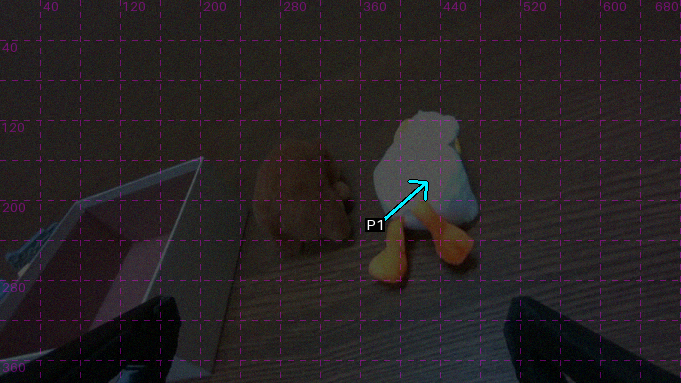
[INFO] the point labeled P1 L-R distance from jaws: right 6.7 cm
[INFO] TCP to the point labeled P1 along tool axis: 17.4 cm
